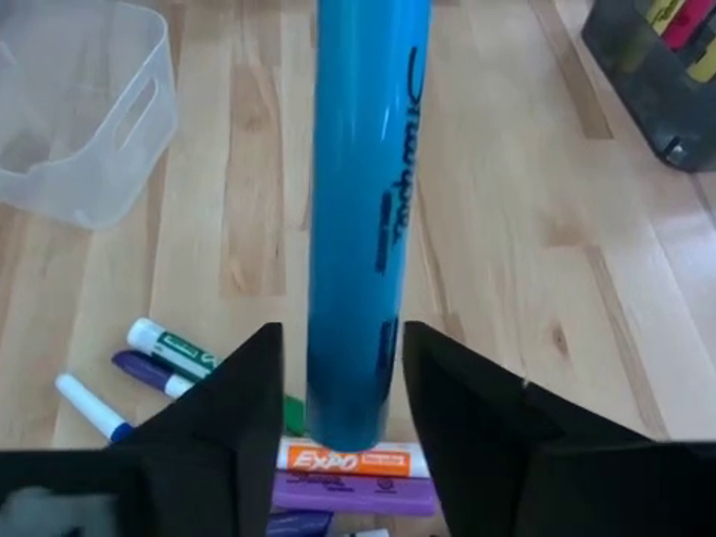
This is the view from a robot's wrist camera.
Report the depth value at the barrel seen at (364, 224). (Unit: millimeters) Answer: about 78mm
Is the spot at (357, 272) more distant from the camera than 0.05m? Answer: yes
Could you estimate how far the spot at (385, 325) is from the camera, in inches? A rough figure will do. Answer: about 3in
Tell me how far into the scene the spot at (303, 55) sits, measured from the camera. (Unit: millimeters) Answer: about 417mm
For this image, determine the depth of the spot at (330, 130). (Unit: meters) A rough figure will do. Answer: about 0.07m
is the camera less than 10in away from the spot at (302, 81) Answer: no
